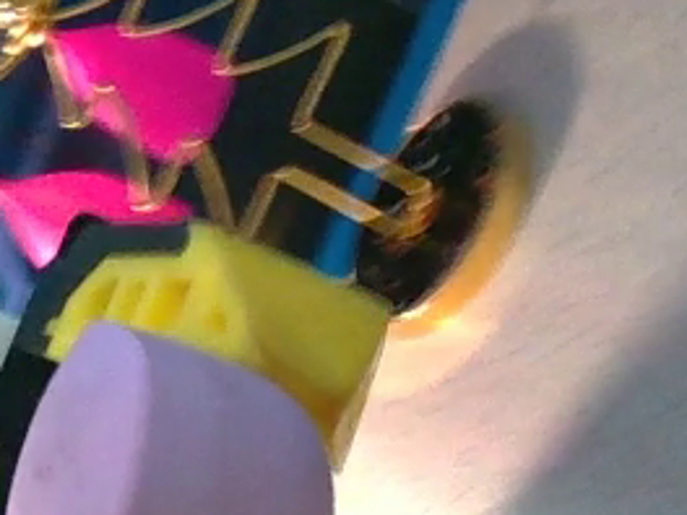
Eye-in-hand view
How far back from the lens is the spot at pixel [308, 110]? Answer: I'd say 31.8 inches.
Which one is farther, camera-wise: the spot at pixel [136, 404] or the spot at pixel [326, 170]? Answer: The spot at pixel [326, 170] is further away.
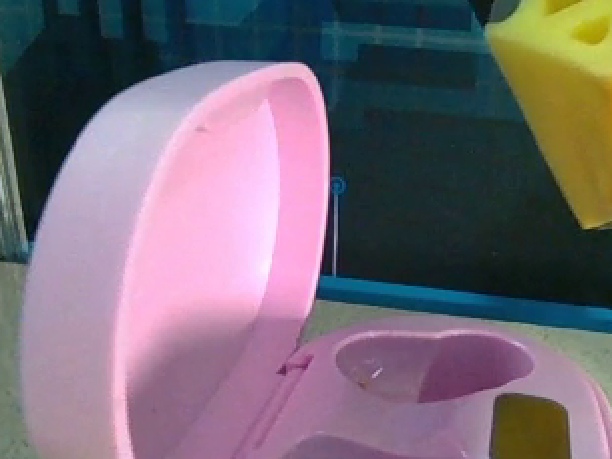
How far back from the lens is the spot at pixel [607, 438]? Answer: I'd say 3.1 inches.
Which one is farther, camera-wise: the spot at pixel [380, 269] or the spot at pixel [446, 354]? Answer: The spot at pixel [380, 269] is further away.
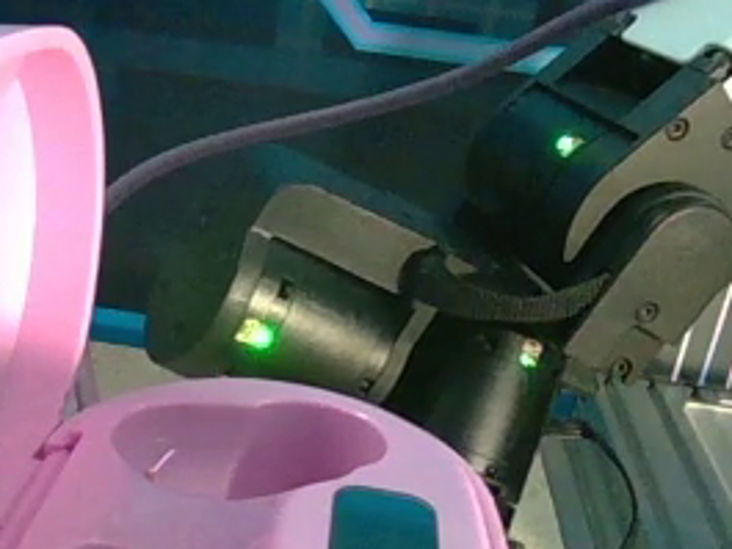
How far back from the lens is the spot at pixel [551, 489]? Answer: I'd say 24.7 inches.
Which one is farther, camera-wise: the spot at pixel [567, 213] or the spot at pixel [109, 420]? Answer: The spot at pixel [567, 213] is further away.
